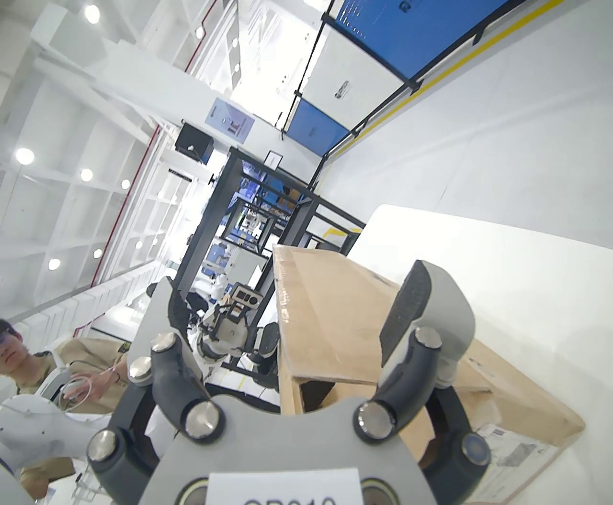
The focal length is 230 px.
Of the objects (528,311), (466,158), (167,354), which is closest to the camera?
(167,354)

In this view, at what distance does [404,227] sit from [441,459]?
54.7 centimetres

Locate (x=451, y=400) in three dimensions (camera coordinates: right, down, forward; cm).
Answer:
(5.2, 4.9, 7.5)

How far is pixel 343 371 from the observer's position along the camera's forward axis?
107 mm

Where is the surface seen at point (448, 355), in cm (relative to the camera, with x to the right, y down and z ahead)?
(5.1, 3.4, 7.6)

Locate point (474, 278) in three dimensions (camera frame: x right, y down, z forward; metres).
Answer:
(0.261, 0.036, 0.328)

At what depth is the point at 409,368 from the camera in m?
0.067

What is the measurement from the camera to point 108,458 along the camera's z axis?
0.054 meters

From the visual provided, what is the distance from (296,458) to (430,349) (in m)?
0.048

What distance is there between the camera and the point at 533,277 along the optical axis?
0.840 feet

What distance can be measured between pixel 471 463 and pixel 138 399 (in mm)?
97

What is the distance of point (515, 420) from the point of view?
13.2cm

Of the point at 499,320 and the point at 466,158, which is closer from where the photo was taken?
the point at 499,320

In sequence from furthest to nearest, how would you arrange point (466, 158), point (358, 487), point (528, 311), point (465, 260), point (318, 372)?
point (466, 158) > point (465, 260) > point (528, 311) > point (318, 372) > point (358, 487)

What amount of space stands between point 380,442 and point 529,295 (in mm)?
323

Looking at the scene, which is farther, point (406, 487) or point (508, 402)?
point (508, 402)

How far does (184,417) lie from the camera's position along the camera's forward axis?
0.060 m

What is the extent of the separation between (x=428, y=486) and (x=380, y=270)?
53.7 cm

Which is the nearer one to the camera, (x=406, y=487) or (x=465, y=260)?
(x=406, y=487)

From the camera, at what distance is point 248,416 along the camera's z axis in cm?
6.1

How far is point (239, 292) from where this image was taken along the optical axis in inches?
18.31

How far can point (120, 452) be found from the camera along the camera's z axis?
0.056 meters

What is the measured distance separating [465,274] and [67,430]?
830 millimetres
